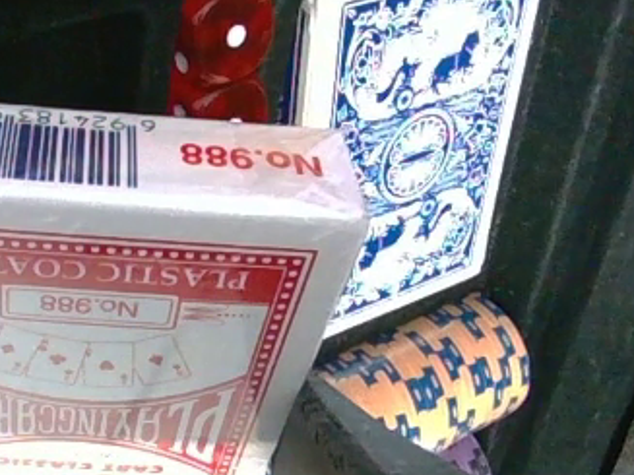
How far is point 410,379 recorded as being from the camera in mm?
224

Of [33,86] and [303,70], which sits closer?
[33,86]

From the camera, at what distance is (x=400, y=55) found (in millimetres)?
180

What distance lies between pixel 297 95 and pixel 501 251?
9.4 centimetres

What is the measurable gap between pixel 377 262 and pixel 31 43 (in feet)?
0.35

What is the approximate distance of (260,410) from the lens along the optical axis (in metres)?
0.13

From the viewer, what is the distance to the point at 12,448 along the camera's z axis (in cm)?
12.3

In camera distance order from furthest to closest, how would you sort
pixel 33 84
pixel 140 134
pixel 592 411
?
pixel 592 411 > pixel 33 84 > pixel 140 134

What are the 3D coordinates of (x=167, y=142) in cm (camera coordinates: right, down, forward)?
(-1.8, -1.2, 10.2)

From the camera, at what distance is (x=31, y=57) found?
128 millimetres

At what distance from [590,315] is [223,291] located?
15.9cm

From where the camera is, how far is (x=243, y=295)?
0.11 m

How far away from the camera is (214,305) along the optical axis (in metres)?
0.11

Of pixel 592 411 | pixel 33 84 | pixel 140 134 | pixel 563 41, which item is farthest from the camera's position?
pixel 592 411

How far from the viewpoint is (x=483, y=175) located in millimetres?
221

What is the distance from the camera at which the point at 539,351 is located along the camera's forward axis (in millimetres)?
251

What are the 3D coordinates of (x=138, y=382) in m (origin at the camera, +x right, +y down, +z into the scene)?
(-0.025, 0.021, 0.116)

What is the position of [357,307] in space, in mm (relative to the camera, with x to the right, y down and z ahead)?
(9, 17, 214)

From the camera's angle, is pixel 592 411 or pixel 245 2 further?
pixel 592 411

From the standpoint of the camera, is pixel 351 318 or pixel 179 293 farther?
pixel 351 318

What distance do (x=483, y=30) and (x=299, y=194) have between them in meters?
0.11

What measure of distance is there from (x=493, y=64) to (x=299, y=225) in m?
0.12
